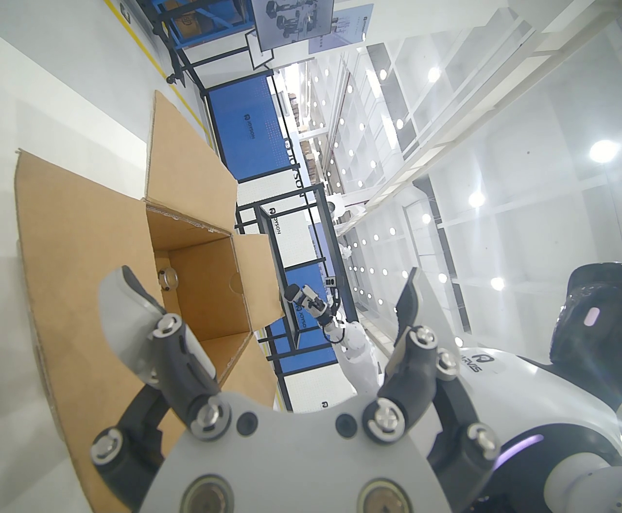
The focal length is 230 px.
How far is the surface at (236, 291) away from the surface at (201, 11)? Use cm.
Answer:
316 cm
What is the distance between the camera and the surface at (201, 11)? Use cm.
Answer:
214 cm
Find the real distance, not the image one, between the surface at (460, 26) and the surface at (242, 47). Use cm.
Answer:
307 cm
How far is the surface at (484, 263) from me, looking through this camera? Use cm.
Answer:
421 cm
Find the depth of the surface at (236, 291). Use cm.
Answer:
53 cm
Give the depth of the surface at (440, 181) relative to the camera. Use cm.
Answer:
464 cm
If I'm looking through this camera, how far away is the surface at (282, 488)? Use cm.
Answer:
5 cm
